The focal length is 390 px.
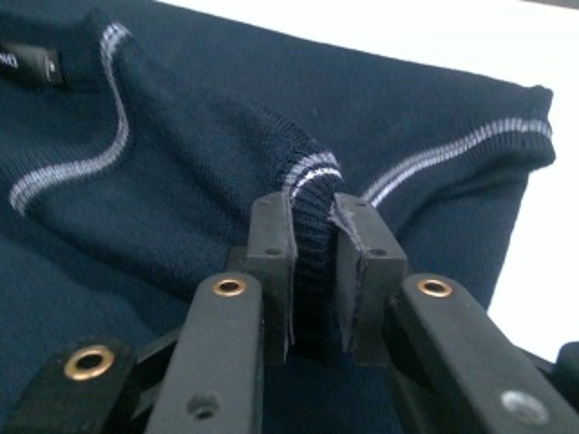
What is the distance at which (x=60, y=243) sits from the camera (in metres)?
0.160

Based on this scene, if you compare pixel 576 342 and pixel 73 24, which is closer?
pixel 576 342

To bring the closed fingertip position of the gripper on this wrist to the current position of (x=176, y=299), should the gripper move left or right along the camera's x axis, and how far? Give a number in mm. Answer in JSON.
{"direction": "left", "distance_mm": 46}

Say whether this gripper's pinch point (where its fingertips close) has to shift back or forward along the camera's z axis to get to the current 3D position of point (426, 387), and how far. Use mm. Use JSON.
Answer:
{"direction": "back", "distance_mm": 46}

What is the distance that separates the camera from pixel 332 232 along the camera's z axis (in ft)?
0.343

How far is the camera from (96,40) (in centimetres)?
18.6

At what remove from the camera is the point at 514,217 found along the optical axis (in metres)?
0.182

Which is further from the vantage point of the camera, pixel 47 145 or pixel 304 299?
pixel 47 145

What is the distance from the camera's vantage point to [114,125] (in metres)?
0.186

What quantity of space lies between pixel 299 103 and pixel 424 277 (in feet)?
0.572

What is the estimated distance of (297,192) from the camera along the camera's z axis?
0.119 m

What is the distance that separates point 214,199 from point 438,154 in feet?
0.355

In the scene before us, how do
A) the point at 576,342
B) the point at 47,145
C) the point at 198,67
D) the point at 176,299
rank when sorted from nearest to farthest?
the point at 576,342 → the point at 176,299 → the point at 47,145 → the point at 198,67

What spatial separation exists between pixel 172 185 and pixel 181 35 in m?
0.166

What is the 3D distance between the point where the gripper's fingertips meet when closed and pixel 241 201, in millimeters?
41

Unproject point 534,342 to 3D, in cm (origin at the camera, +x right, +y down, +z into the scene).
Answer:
(9.0, 4.6, 14.6)

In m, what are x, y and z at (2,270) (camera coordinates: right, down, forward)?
(-0.110, 0.020, 0.147)

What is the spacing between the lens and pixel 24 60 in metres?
0.205

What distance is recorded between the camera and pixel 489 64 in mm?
290

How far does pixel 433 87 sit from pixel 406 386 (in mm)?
191

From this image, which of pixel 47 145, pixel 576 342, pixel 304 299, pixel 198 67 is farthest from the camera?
pixel 198 67

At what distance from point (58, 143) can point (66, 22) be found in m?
0.063

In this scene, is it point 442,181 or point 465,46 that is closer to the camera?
point 442,181

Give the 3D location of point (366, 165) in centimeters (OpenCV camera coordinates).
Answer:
(3.6, -2.4, 18.6)

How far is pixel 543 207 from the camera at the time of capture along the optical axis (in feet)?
0.632

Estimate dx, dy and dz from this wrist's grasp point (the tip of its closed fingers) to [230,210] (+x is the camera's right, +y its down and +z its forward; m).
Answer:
(-0.028, -0.009, 0.036)

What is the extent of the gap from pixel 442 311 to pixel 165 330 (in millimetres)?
92
